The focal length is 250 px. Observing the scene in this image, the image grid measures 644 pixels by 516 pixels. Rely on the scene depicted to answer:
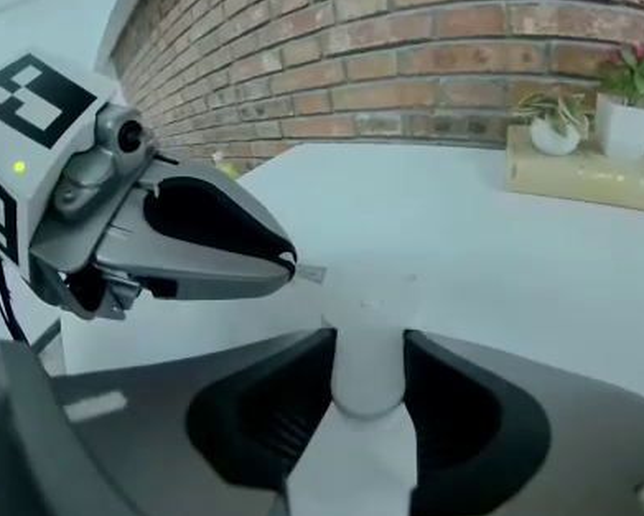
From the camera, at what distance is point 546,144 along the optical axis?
188 millimetres

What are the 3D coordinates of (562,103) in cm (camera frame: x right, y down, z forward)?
(23.5, -14.8, 14.4)

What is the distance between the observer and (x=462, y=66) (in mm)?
279

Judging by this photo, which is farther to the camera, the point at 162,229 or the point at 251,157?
the point at 251,157

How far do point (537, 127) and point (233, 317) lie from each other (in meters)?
0.379

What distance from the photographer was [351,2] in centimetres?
30.3

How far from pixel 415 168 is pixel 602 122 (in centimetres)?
27.0

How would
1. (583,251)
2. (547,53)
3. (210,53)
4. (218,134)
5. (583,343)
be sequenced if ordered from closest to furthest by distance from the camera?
(583,343), (583,251), (547,53), (210,53), (218,134)

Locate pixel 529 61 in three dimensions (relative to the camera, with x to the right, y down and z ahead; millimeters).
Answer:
(292, -279, 210)

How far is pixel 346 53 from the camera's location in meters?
0.379

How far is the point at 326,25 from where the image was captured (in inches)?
14.19

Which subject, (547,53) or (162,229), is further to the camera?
(547,53)

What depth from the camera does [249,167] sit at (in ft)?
2.724

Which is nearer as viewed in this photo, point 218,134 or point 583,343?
point 583,343

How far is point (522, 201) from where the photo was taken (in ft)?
0.727

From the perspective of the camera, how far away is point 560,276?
0.149 meters

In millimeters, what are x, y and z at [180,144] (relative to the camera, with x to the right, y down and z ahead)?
(-704, -513, 1086)

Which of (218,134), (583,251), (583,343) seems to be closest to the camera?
(583,343)

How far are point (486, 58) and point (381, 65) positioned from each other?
0.618ft

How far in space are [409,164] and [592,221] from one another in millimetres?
276

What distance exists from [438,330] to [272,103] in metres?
0.648

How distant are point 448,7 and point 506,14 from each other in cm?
9.0

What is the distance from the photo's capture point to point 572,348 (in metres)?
0.114
